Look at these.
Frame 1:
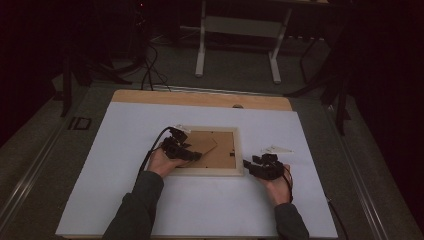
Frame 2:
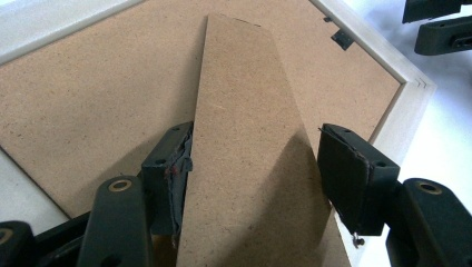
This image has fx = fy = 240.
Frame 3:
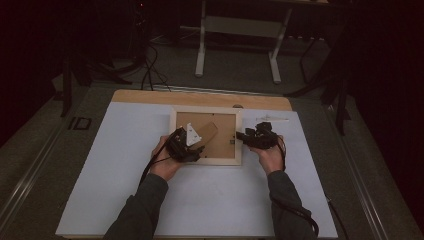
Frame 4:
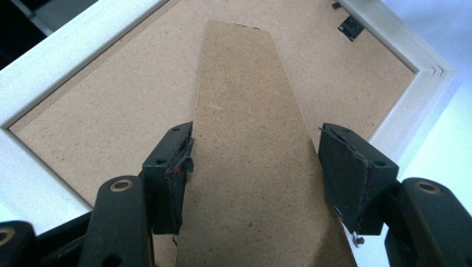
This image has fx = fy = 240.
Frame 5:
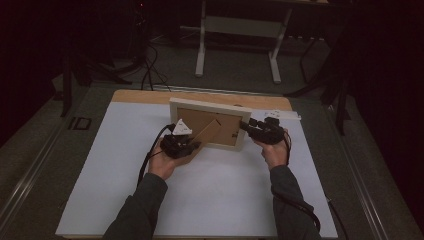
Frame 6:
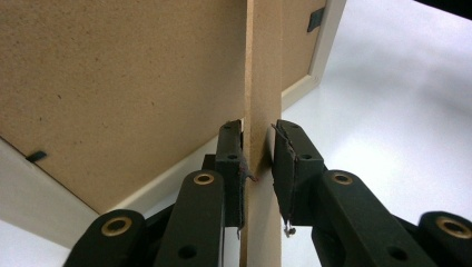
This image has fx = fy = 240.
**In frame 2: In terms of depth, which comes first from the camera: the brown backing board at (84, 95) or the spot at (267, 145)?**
Pretty sure it's the spot at (267, 145).

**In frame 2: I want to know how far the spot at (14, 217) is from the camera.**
That's 3 inches.

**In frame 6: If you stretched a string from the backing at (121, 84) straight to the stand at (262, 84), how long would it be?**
Approximately 3 inches.

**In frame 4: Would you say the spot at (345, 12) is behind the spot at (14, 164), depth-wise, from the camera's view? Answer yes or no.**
yes

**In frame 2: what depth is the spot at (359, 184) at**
Its depth is about 3 inches.

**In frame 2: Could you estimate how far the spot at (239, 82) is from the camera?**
I'd say 4 inches.

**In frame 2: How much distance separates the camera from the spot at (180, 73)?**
5 inches, roughly.

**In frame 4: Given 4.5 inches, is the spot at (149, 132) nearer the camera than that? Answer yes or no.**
no

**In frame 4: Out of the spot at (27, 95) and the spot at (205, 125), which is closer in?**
Pretty sure it's the spot at (205, 125).

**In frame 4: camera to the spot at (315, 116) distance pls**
Roughly 7 inches.

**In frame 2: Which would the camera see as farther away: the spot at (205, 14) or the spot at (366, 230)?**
Farther: the spot at (205, 14)

